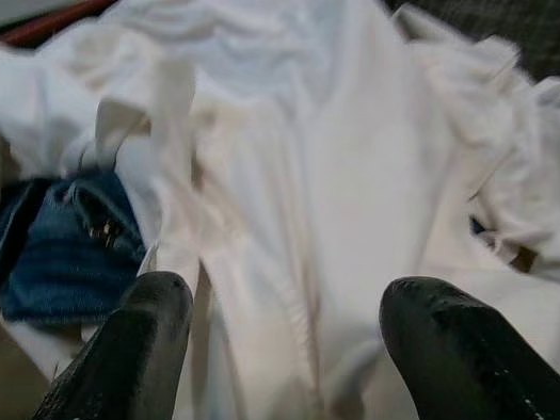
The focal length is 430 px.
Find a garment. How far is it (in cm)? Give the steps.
Location: (65, 253)
Opposite edges: (62, 181), (67, 324)
Size in pixels = sqrt((67 - 62)^2 + (324 - 181)^2) = 143 px
Real size: about 6.4 cm
Depth = focal length * real size / size in pixels = 430 * 6.4 / 143 = 19.2 cm
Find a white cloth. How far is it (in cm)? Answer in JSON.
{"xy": [304, 151], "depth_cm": 17.9}
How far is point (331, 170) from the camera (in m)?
0.17
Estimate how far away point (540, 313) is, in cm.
14.7
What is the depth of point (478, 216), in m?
0.23
